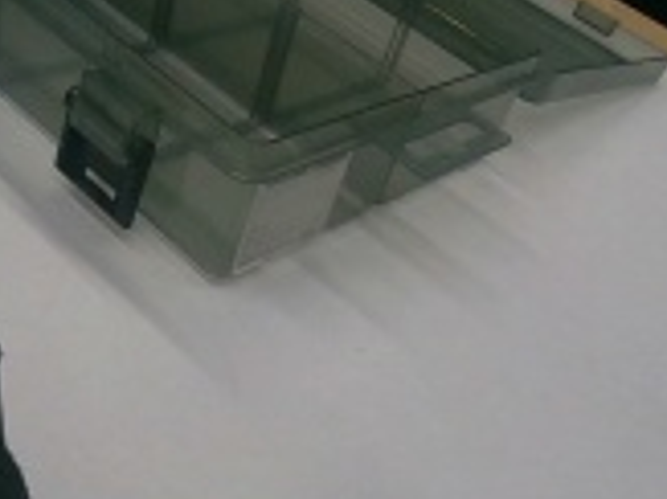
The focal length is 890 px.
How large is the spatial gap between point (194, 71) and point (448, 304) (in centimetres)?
11.3

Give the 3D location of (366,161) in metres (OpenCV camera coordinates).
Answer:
(0.008, -0.022, 0.226)

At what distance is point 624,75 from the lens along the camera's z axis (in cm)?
37.6

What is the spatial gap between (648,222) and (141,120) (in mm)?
181

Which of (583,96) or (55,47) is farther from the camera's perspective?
(583,96)

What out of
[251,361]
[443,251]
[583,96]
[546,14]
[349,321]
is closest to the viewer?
[251,361]

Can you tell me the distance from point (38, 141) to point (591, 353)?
0.16 metres

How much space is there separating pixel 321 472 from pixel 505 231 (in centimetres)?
11.8

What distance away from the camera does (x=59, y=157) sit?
8.64 inches

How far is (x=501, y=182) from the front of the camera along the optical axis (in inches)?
11.61

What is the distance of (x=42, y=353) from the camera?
0.18 m

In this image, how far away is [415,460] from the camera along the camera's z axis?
7.57 inches

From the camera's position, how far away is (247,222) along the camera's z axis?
203 millimetres

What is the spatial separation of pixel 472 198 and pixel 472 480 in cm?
11.2

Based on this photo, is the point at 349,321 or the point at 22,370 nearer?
the point at 22,370

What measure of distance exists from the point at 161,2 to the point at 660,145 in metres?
0.20

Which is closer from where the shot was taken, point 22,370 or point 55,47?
point 22,370

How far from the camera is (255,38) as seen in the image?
10.38 inches

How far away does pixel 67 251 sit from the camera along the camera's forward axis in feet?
0.69

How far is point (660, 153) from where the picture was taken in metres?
0.35

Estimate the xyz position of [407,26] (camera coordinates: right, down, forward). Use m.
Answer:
(0.024, -0.074, 0.305)

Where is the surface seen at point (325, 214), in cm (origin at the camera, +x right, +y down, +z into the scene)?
(-0.2, -0.9, 23.4)

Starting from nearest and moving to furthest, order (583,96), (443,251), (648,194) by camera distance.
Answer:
(443,251) < (648,194) < (583,96)
